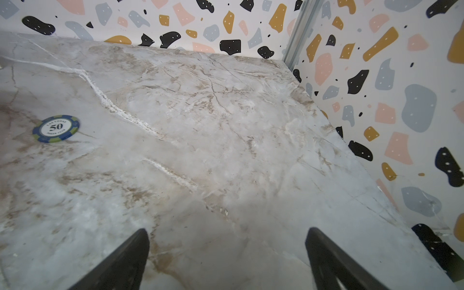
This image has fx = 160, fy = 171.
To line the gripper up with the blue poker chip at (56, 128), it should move 194 millimeters left and 21 millimeters up.
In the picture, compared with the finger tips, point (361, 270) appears lower.
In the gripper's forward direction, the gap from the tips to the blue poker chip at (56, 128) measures 106 millimeters.
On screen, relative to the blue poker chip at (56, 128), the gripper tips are lower.
